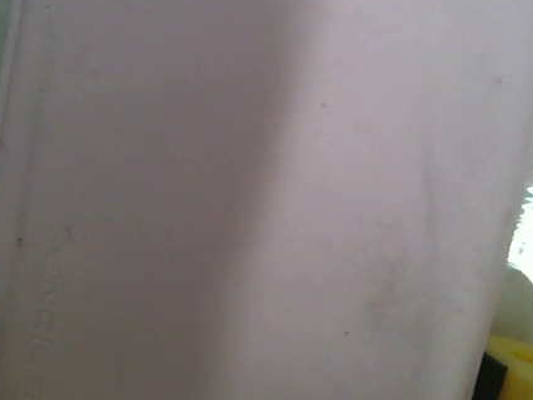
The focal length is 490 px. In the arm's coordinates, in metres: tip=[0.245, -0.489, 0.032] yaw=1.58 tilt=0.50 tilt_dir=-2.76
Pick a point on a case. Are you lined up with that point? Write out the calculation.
Case: at (266, 148)
Going straight down, the gripper lands at: (199, 355)
Error right in the image ≈ 0.013 m
Error up in the image ≈ 0.038 m
Image right, in the arm's axes = (cos(yaw), sin(yaw)) = (cos(1.58), sin(1.58)) = (-0.009, 1.000)
Image up, in the arm's axes = (-sin(yaw), cos(yaw)) = (-1.000, -0.009)
Move = error right * image right + error up * image up = 0.013 * (-0.009, 1.000) + 0.038 * (-1.000, -0.009) = (-0.038, 0.013) m
Goal = tip + move = (0.245, -0.489) + (-0.038, 0.013) = (0.207, -0.476) m
Length of the move = sqrt((-0.038)^2 + 0.013^2) = 0.040 m
Lined up (within 0.02 m)? 0.040 >= 0.02, so no
